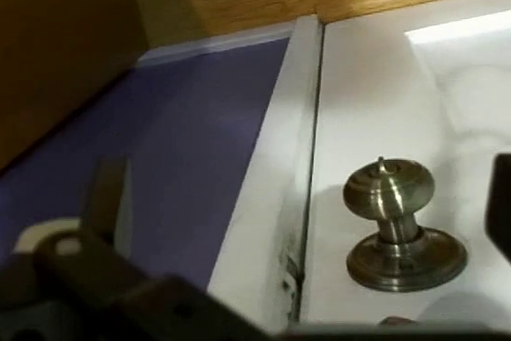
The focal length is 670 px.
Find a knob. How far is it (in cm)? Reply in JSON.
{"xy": [410, 257], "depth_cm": 37.8}
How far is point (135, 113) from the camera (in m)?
0.919
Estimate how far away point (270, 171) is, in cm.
54.1
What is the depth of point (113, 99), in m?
1.041
